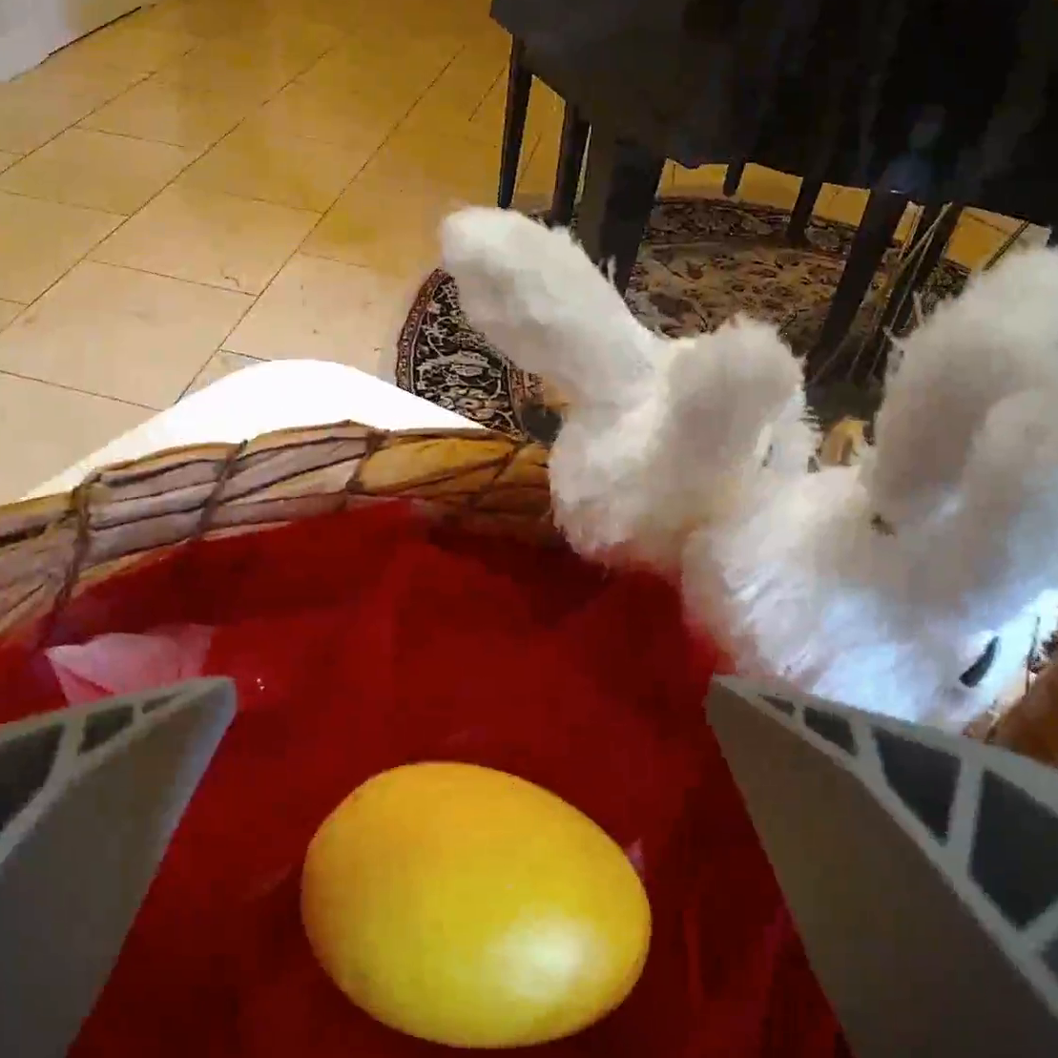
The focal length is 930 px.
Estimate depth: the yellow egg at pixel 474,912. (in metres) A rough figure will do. The yellow egg at pixel 474,912 appears at a camera distance of 0.12 metres.
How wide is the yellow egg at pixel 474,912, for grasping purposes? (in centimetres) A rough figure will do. The yellow egg at pixel 474,912 measures 5 centimetres across.
